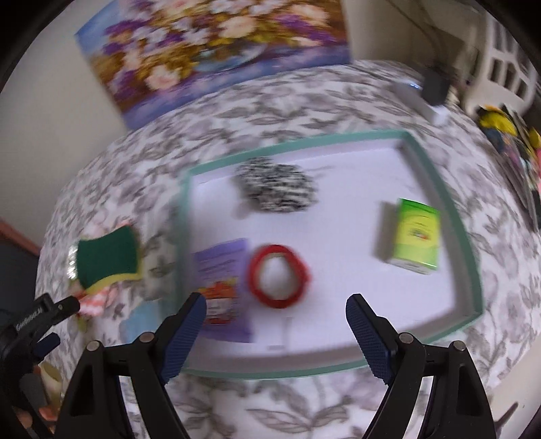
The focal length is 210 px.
the spot at (203, 398) distance from lens:
16 cm
nearer the camera, the white tray at (344, 242) or the green box at (416, 236):
the green box
camera range to the purple packet at (225, 287):
17 cm
camera proximity the spot at (416, 282) vs the spot at (144, 327):
the spot at (416, 282)
the black-and-white scrubber at (276, 189) vs the spot at (177, 113) nearer:
the black-and-white scrubber at (276, 189)
less depth (the spot at (382, 284) vs the spot at (174, 134)):
the spot at (382, 284)
the sponge at (108, 258) depth (from camera):
20 cm
